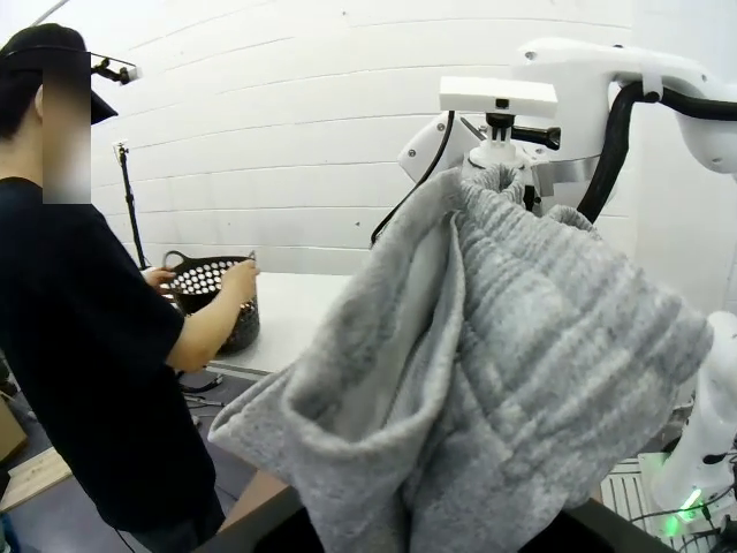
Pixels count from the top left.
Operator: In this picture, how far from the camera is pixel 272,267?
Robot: It's roughly 1.98m from the lens.
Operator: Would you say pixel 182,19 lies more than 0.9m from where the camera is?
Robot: Yep.
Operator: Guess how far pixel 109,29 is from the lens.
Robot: About 1.68m.
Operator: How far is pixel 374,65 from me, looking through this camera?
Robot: Close to 1.54m.
